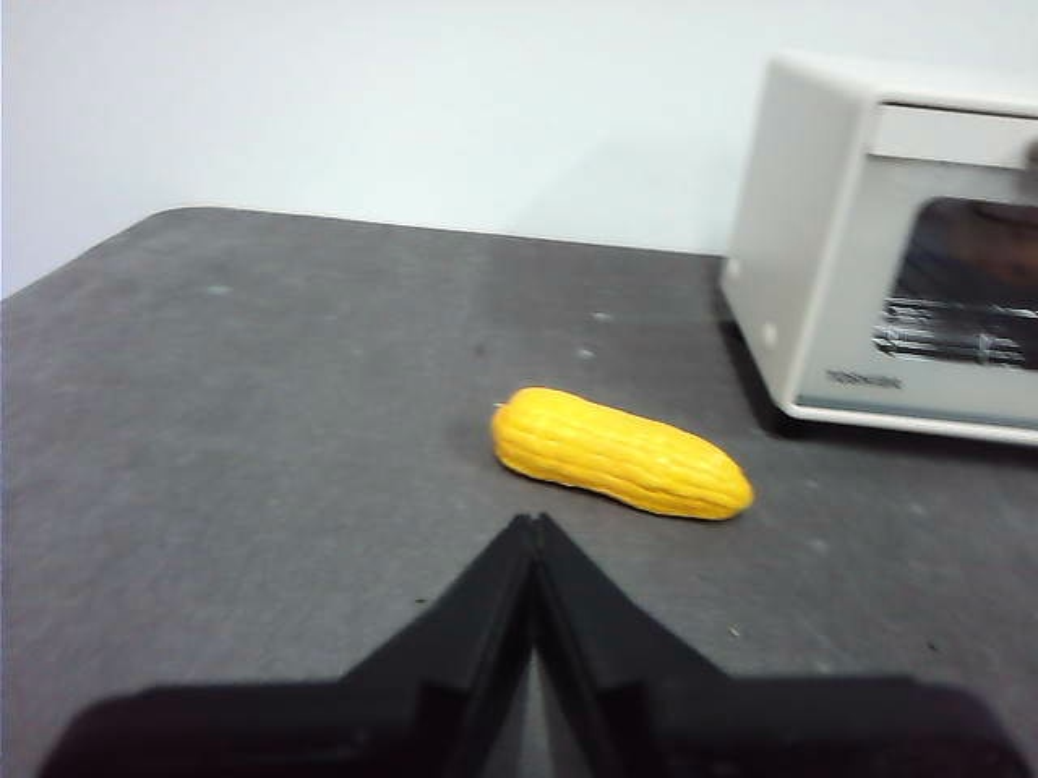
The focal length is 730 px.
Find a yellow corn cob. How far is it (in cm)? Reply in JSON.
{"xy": [553, 436], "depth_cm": 37.2}
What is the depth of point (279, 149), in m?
0.729
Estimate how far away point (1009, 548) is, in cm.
37.6
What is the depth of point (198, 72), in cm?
69.6
